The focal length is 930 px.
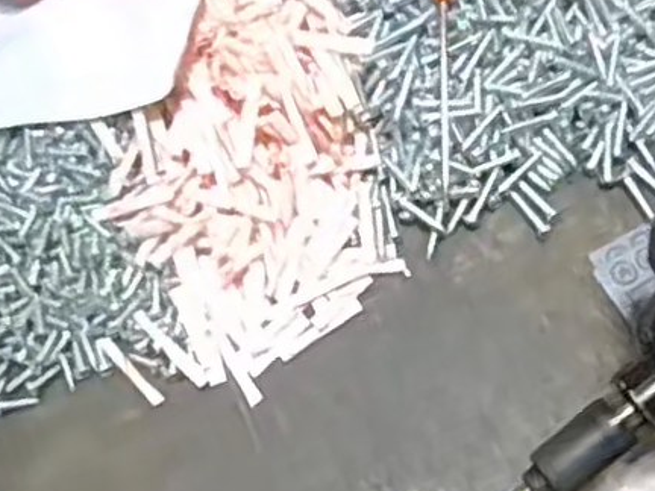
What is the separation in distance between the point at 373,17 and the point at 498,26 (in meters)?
0.046

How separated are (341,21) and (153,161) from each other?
8.4 cm

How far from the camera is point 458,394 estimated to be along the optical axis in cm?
31.1

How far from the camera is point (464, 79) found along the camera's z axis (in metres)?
0.336

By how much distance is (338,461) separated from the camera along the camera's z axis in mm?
308

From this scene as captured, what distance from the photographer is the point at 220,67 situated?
32.6 cm

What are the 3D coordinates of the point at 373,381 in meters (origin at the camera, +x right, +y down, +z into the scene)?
(0.016, 0.046, 0.315)

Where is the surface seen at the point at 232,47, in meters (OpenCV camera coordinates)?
(-0.032, -0.069, 0.328)

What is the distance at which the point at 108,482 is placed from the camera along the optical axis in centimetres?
31.3

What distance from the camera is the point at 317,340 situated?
12.63 inches

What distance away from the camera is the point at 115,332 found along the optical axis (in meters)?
0.326

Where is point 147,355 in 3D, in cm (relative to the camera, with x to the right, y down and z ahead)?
(-6.0, 3.8, 32.3)

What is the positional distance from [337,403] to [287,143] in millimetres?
92

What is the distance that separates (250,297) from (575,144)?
0.130 m

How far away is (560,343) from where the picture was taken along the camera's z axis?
1.027ft

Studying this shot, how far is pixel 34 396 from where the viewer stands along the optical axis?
0.325 metres

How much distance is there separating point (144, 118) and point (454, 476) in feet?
0.539

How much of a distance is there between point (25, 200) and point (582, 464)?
215mm
